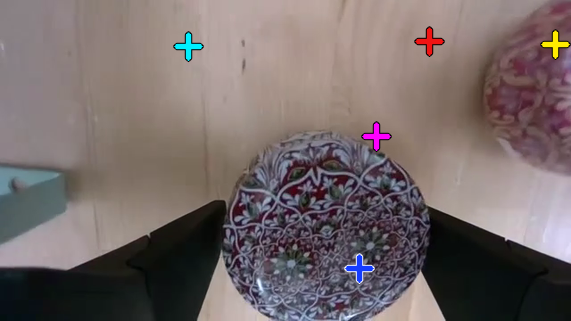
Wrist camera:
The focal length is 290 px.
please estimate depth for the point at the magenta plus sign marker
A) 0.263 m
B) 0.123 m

B

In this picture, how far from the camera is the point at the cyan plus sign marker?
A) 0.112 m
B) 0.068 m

A

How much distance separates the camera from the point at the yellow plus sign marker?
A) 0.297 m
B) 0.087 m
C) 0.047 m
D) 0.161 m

B

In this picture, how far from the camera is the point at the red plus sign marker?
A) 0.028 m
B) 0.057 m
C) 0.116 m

C

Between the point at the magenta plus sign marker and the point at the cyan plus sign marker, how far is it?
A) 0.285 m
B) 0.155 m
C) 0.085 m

C

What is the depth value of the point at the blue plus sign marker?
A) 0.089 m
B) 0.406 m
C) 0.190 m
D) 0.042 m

A

